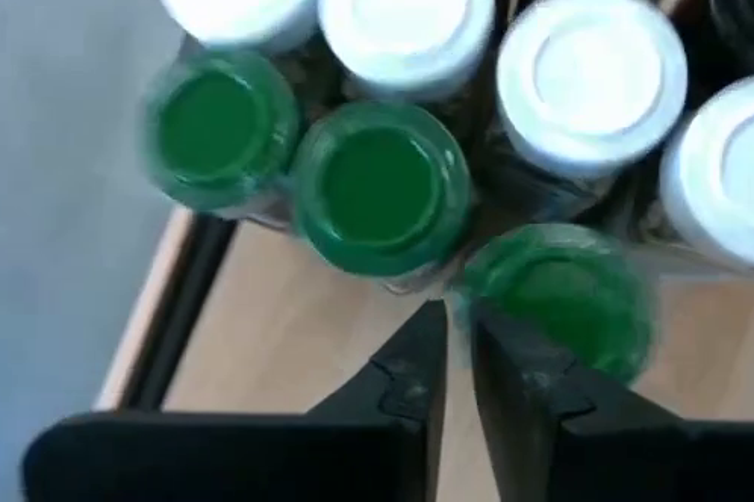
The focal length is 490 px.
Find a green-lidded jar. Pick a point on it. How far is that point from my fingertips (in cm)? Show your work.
Where the fingertips would meet: at (453, 319), depth ≈ 11.0 cm
Green-lidded jar: at (563, 294), depth ≈ 11.1 cm
Ahead = object depth − fingertip depth = 11.1 − 11.0 = 0.1 cm
Right of the fingertips ≈ 2.5 cm
Down from the fingertips ≈ -0.5 cm
Straight-line distance = √(ahead² + right² + down²) = √(0.1² + 2.5² + (-0.5)²) = 2.6 cm
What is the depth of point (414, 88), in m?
0.125
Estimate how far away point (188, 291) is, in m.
0.261
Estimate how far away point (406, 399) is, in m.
0.062
